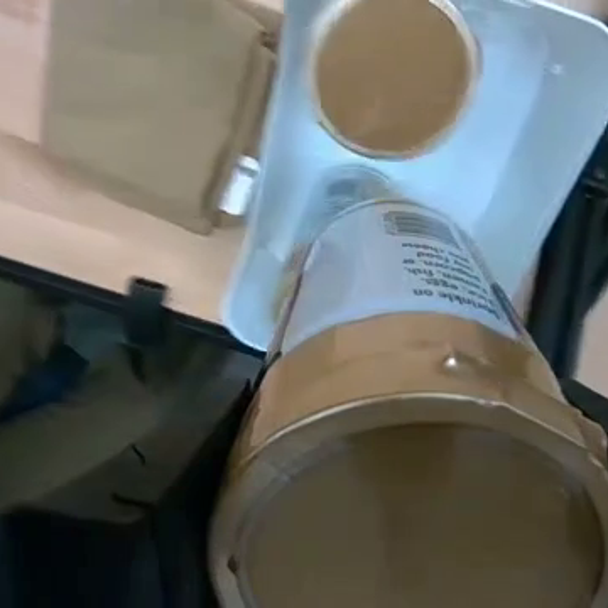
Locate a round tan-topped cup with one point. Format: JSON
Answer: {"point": [418, 473]}
